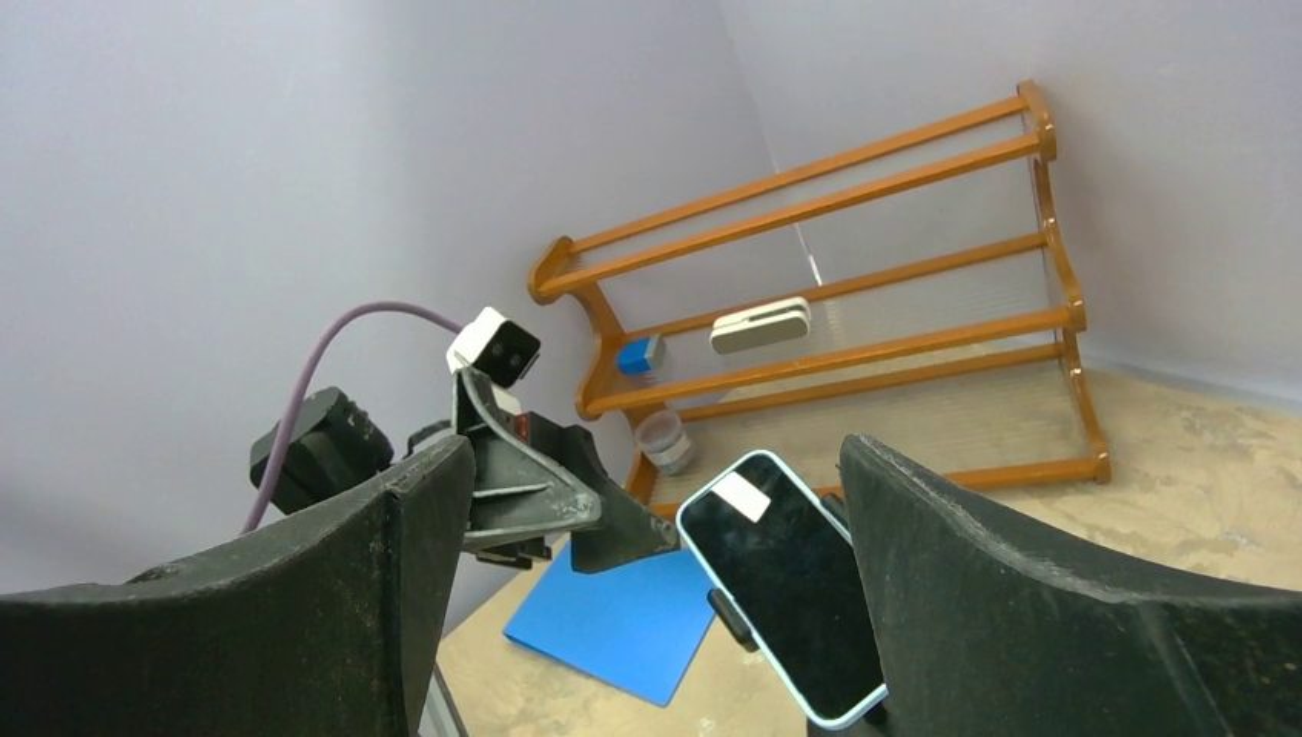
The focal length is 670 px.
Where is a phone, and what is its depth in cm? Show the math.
Position in the image: (766, 538)
Edge pixels: (722, 473), (881, 699)
Apparent size = √((881 − 722)² + (699 − 473)²) = 276 px
Physical size ≈ 14.8 cm
Depth = focal length × physical size ÷ apparent size = 670 × 14.8 ÷ 276 = 35.9 cm
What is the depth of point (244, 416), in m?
0.644
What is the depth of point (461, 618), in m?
0.809
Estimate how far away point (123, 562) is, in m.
0.616
